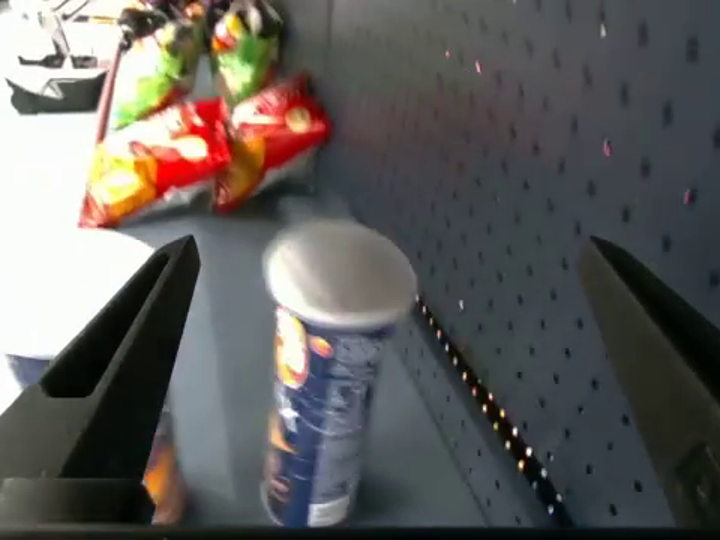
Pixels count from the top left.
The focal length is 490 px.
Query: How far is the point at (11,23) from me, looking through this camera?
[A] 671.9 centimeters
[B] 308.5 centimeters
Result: B
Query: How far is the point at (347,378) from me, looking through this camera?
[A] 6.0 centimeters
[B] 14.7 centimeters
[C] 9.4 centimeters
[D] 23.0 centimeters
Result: D
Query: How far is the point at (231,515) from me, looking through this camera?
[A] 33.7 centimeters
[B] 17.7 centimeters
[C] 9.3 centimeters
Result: A
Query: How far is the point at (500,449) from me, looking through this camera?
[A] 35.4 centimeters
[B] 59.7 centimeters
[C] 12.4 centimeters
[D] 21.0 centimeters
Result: A
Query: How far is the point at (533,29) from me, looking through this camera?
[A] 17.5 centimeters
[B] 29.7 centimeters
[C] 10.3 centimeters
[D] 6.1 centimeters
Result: B
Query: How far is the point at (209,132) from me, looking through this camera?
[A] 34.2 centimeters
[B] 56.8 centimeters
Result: B
